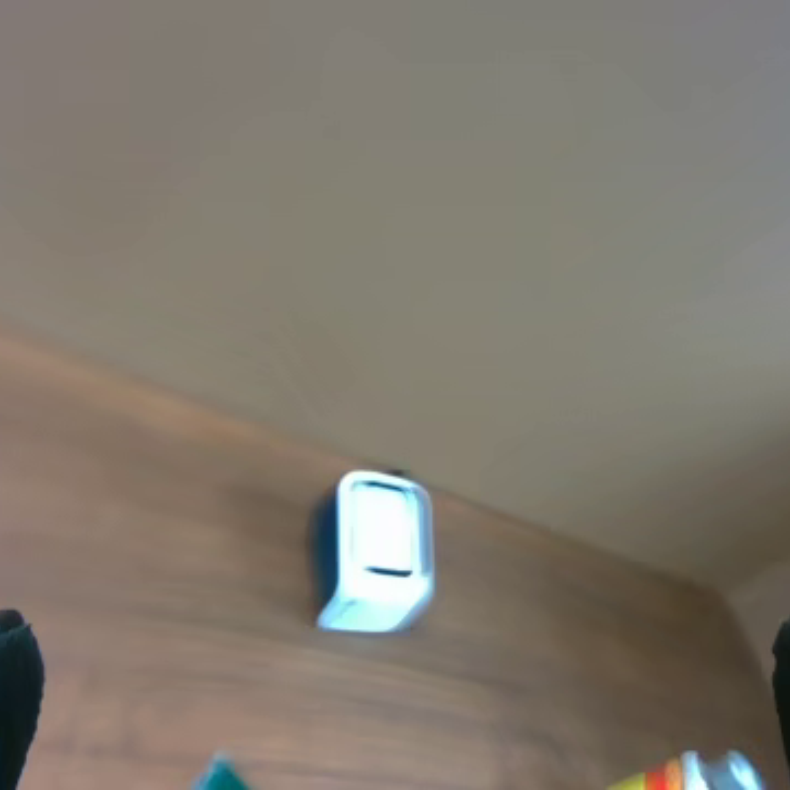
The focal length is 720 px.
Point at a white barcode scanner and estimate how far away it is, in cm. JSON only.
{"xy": [374, 547], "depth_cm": 60.7}
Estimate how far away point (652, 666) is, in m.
0.873
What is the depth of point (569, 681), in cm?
75.9
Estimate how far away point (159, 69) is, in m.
0.476
